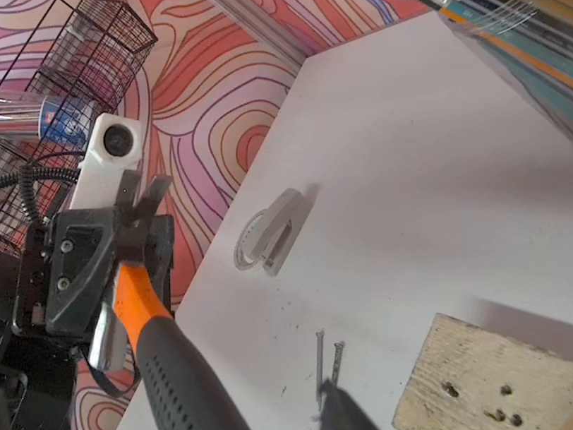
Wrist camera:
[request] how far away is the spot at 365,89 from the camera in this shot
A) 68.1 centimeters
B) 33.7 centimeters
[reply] A
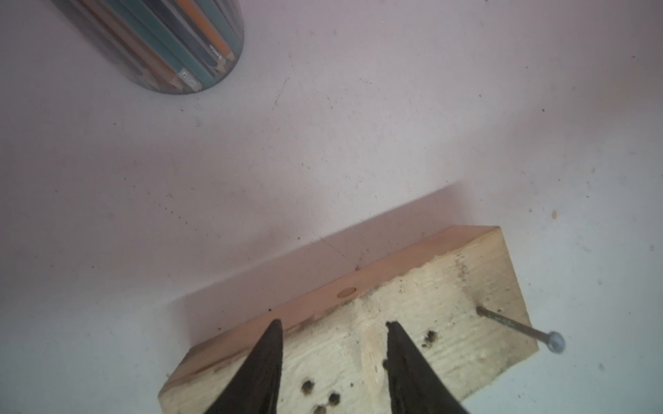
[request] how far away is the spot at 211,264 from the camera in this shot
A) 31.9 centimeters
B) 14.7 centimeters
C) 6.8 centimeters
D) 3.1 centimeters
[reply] B
